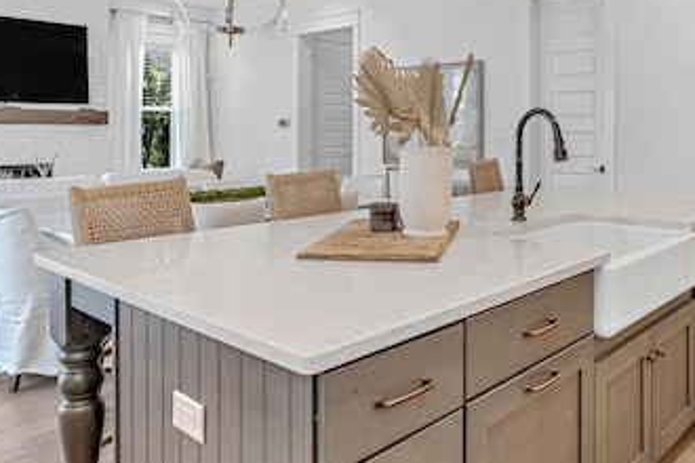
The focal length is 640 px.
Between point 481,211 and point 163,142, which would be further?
point 163,142

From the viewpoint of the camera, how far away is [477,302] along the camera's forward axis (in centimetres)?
127

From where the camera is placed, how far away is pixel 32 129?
7.37 metres

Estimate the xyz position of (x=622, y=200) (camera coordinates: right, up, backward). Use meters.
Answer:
(1.27, 0.14, -2.82)

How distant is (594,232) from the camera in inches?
93.2

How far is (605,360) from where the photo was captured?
5.60ft

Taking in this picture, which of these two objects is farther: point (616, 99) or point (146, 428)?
point (616, 99)

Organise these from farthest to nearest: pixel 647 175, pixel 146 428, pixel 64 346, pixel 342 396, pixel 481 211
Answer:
pixel 647 175, pixel 481 211, pixel 64 346, pixel 146 428, pixel 342 396

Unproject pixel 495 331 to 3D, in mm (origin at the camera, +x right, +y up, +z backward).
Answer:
(314, -206, -1344)

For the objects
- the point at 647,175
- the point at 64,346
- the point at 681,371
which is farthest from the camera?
the point at 647,175

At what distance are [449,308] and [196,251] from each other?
2.85 ft

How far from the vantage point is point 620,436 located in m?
1.84

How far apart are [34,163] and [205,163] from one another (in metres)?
1.81

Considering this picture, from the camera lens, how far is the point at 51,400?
3191mm

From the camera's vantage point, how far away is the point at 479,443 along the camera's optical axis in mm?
1323

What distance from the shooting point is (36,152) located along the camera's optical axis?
24.3 feet

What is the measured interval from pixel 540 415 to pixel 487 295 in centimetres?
38

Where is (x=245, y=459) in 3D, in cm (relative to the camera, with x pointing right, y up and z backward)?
(-17, -39, -121)

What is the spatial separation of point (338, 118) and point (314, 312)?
6.71m

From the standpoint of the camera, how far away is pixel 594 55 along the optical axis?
4836mm

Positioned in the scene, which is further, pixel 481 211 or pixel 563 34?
pixel 563 34

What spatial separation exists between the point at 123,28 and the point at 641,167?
6.23 metres

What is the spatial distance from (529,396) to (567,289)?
279mm
